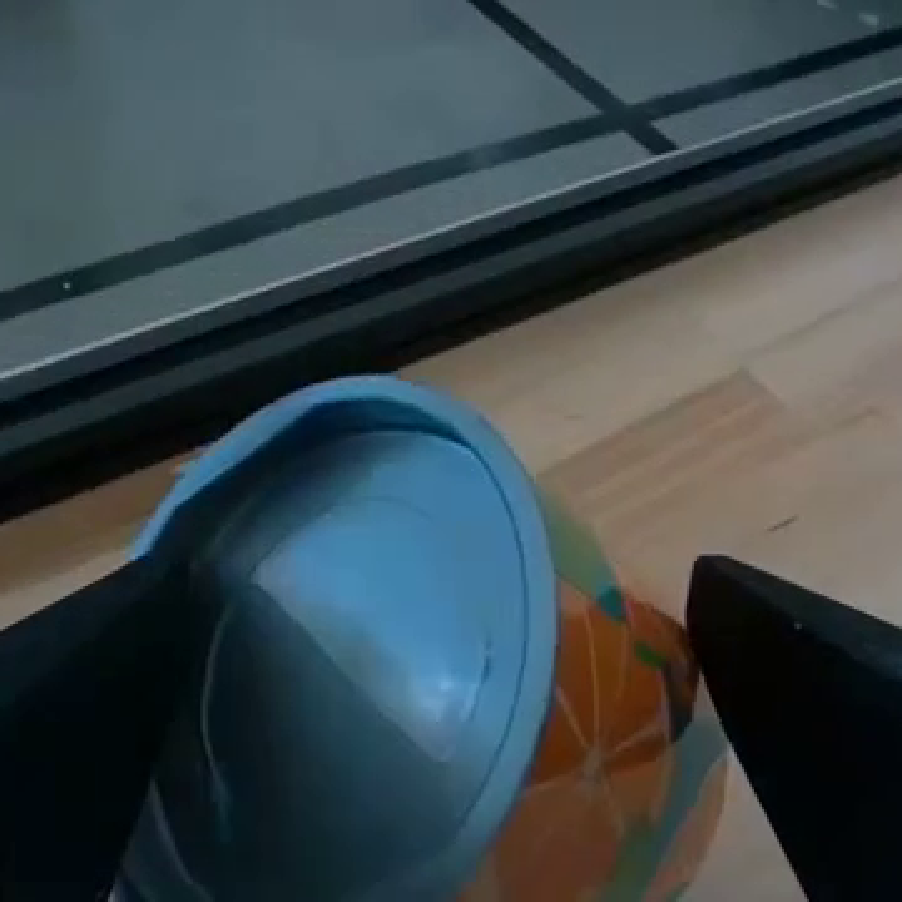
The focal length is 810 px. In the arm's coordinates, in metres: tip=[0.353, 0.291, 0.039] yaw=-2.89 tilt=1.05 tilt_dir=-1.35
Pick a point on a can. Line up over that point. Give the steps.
Can: at (377, 655)
Spot straight below the gripper: (456, 599)
Error right in the image ≈ -0.011 m
Error up in the image ≈ -0.015 m
Image right, in the arm's axes = (cos(yaw), sin(yaw)) = (cos(-2.89), sin(-2.89)) = (-0.969, -0.249)
Image up, in the arm's axes = (-sin(yaw), cos(yaw)) = (0.249, -0.969)
Move = error right · image right + error up · image up = -0.011 · (-0.969, -0.249) + (-0.015) · (0.249, -0.969) = (0.007, 0.017) m
Target = tip + move = (0.353, 0.291) + (0.007, 0.017) = (0.360, 0.308) m
Distance to move = √(0.007² + 0.017²) = 0.018 m
Lined up before the move (within 0.02 m)? 0.018 < 0.02, so yes
